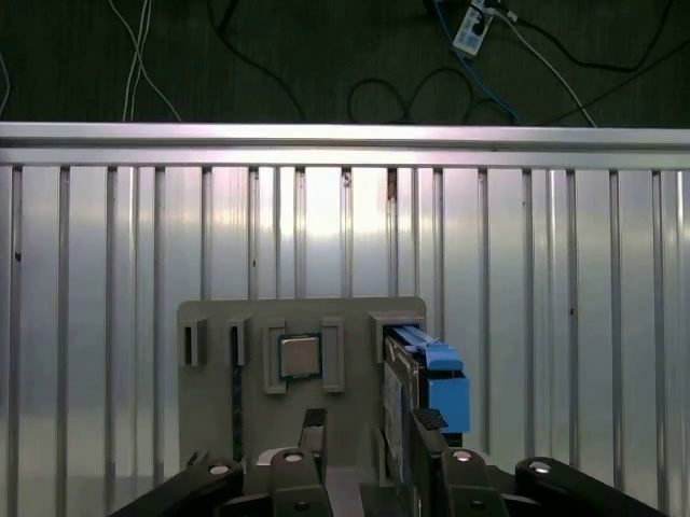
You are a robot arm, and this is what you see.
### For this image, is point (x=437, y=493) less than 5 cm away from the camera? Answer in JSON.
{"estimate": false}

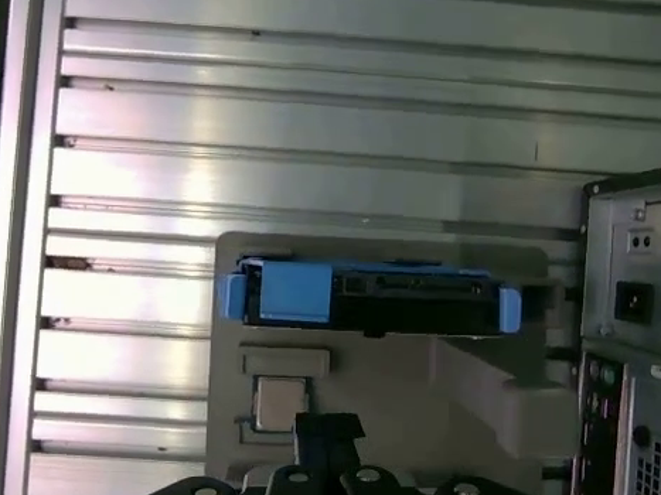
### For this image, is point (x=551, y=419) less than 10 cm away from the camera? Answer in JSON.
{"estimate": false}

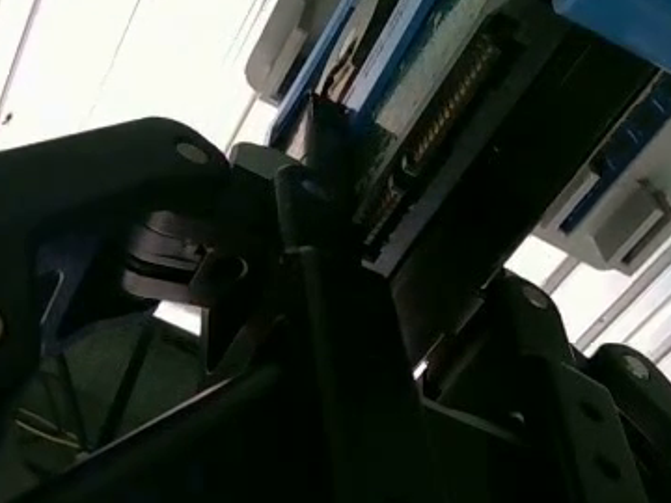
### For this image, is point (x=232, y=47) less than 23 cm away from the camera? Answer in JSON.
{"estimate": false}

